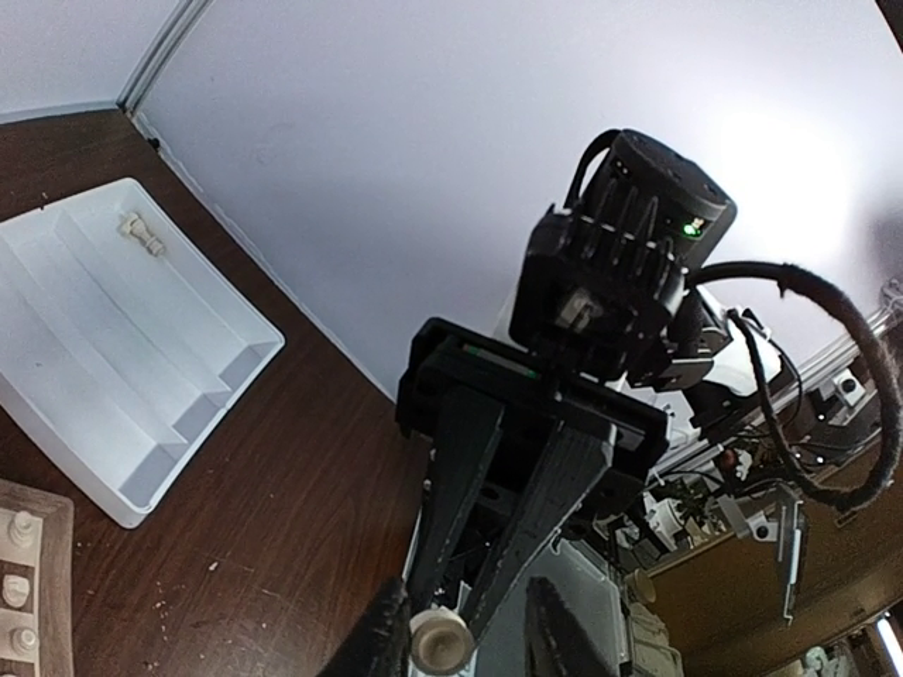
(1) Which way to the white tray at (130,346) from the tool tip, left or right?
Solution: Left.
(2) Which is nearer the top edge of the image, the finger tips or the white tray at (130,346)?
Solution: The white tray at (130,346).
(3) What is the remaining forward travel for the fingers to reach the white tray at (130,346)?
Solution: 26.8 cm.
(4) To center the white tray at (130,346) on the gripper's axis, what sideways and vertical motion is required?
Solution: Left by 31.2 cm, then down by 5.8 cm.
